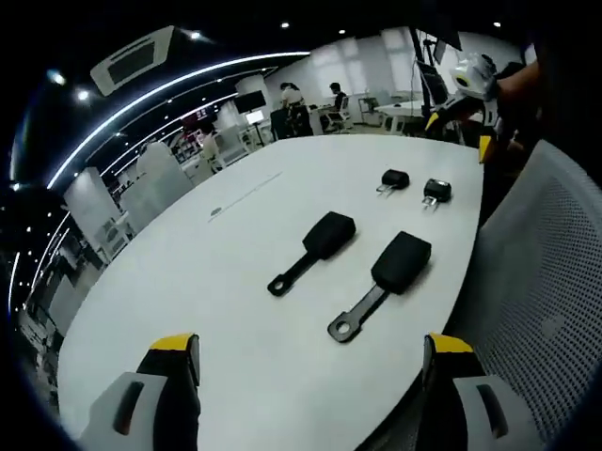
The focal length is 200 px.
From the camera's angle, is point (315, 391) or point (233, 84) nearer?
point (315, 391)

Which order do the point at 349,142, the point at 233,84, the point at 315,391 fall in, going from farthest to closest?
1. the point at 233,84
2. the point at 349,142
3. the point at 315,391

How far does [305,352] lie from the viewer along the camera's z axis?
176mm

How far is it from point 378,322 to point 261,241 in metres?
0.210

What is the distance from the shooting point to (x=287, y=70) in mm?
3520

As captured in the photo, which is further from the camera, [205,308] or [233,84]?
[233,84]

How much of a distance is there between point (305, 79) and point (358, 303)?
191.31 inches

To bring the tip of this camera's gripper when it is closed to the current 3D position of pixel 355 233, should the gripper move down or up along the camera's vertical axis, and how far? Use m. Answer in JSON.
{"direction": "up", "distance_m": 0.063}

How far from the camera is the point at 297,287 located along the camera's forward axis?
0.767ft

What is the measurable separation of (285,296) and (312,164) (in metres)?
0.324

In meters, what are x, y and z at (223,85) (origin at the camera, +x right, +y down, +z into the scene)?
(-2.197, -3.909, 3.676)

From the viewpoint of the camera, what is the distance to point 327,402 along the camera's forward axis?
0.439 feet

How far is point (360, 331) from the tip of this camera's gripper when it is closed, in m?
0.085

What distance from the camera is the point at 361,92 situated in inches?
115.39

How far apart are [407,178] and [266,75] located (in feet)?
18.691

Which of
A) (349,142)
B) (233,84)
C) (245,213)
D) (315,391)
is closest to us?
(315,391)

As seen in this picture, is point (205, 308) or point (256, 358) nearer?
point (256, 358)

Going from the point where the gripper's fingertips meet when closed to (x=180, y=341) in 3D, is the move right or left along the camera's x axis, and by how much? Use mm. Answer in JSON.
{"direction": "left", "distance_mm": 70}

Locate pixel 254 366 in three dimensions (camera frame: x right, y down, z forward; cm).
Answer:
(-5.8, 14.1, 17.6)

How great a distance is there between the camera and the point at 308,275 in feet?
0.792

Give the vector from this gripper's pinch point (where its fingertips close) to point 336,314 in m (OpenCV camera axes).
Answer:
(0.025, 0.023, 0.081)

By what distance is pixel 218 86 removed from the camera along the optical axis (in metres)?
3.652

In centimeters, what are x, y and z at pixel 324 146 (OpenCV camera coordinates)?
(4.3, -25.3, 51.6)

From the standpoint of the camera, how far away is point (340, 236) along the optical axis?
0.831 feet

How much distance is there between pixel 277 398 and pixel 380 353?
11.0 centimetres

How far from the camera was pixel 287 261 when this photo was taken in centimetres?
26.7

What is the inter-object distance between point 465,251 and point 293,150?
51.5cm
